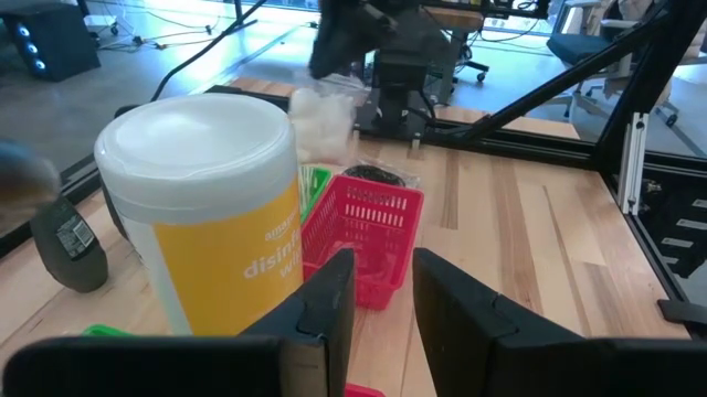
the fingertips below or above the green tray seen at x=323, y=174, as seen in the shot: below
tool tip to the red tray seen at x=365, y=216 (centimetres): 35.6
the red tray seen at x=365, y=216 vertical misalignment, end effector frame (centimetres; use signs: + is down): 12.2
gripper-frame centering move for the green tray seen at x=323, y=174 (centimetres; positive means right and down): -5.3, 6.8
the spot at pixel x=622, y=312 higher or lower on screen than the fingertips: lower
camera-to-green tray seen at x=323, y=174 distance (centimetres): 45.5
